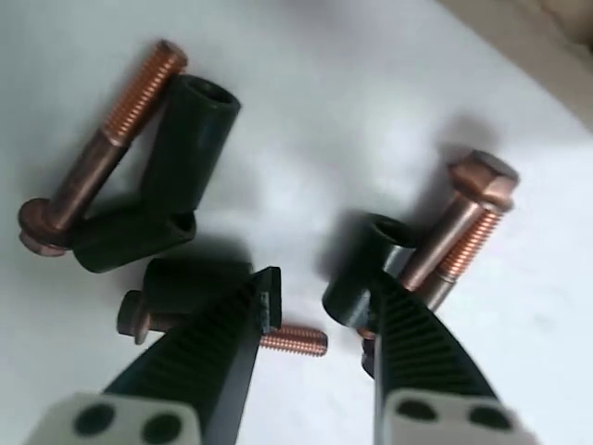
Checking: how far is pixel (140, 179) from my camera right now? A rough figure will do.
12 cm.

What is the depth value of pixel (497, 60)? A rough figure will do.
10 cm.

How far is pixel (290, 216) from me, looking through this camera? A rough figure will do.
13 cm.

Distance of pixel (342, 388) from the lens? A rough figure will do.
17 cm.

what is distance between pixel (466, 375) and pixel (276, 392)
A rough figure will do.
10 cm.

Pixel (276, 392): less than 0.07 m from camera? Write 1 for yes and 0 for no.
0

